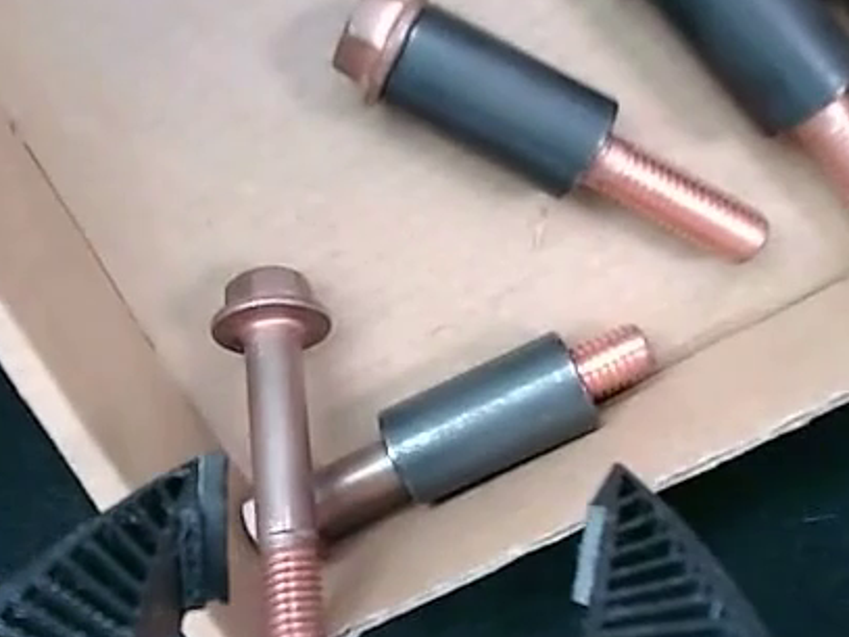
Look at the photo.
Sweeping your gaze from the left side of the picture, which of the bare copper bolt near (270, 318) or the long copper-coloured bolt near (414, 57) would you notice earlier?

the bare copper bolt

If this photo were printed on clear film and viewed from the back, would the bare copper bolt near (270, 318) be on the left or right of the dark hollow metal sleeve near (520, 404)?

right

